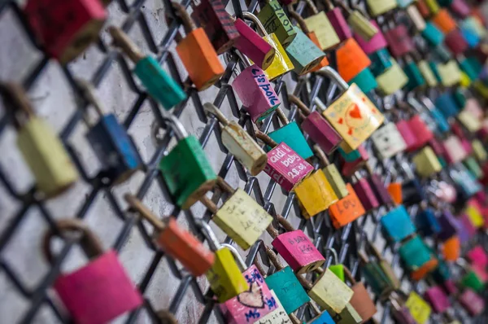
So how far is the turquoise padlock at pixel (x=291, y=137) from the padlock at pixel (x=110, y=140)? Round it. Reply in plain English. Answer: Roughly 23 centimetres in a straight line.
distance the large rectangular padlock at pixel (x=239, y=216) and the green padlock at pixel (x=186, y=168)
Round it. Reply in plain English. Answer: Looks like 7 centimetres.
